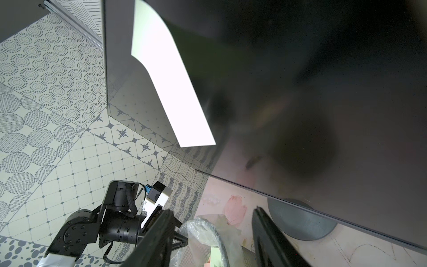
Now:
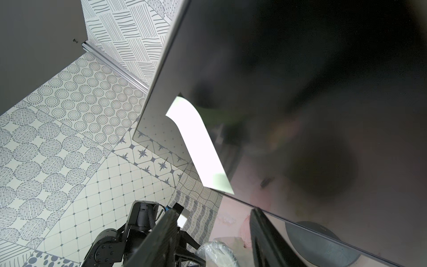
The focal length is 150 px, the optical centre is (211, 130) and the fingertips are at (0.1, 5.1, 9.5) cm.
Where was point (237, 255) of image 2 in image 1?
[220, 230]
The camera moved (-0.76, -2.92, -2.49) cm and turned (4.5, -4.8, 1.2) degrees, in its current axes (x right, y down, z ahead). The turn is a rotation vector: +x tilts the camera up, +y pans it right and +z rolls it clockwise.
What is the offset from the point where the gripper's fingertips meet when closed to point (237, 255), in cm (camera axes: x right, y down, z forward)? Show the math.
Same point in image 1: (220, 230)
Lens distortion: small
With the camera's turn undone = (220, 230) rotated by (-4.5, 4.8, -1.2) degrees = (236, 249)
Shift in y = 249 - 255 = -6 px, too small to triangulate
Estimated depth ≈ 28.9 cm
Right of the camera ≈ 5.1 cm
Down from the camera ≈ 22.5 cm
From the fingertips = (right, down, depth) - fingertips = (5.1, 22.5, 28.9) - (0.1, 5.1, 9.5) = (5.0, 17.4, 19.4) cm
Would closing now pinch that exact spot? no
